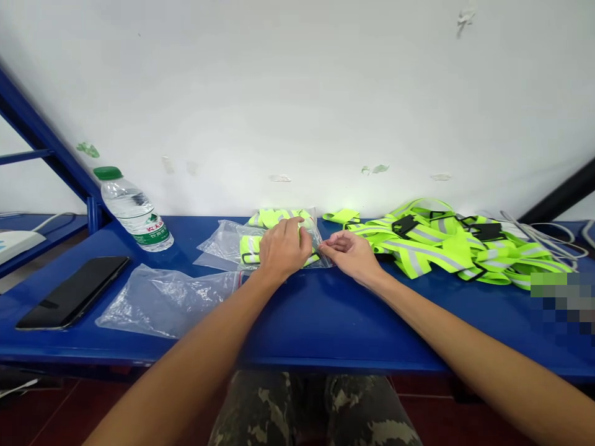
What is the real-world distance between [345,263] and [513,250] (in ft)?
0.97

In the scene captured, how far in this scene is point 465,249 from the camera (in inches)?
14.35

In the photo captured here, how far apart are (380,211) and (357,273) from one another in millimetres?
330

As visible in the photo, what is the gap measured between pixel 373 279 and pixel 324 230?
0.890 feet

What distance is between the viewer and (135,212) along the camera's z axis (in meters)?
0.31

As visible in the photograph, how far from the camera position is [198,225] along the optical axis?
54.9 cm

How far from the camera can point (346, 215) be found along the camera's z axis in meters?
0.51

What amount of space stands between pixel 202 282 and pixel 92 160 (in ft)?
1.56

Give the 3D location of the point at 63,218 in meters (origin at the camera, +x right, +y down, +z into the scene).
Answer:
(-0.661, -0.016, 0.488)

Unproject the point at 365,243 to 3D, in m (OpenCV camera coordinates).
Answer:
(0.107, 0.045, 0.324)

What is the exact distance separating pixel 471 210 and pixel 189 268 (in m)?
0.78

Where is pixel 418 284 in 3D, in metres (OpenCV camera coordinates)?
(0.233, 0.159, 0.402)

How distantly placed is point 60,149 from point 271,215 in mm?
495

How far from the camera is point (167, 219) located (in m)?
0.54

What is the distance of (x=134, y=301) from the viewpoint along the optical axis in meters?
0.26

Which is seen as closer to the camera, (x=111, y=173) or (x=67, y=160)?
(x=111, y=173)

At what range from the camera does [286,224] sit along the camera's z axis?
32.1 centimetres

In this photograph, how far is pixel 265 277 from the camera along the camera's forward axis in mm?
284

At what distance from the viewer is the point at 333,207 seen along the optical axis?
0.54 meters
